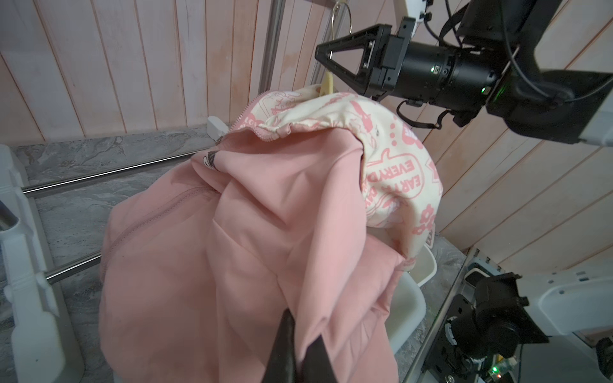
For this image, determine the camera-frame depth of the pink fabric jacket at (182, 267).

7.9 inches

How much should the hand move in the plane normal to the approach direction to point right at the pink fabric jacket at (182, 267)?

4.4 inches to the left / 2.3 inches down

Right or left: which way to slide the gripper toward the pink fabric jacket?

Left

